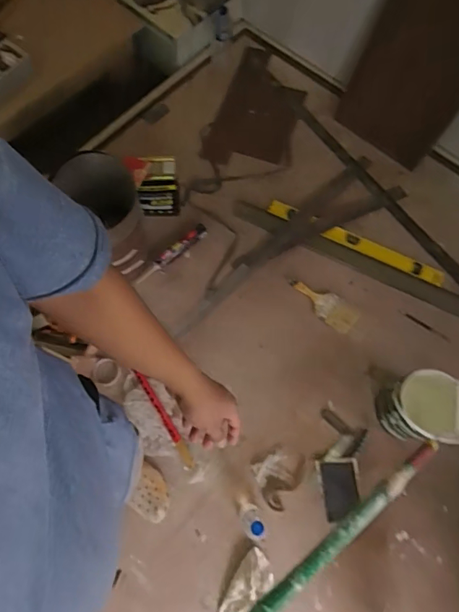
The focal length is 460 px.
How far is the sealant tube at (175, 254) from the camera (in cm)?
157.6
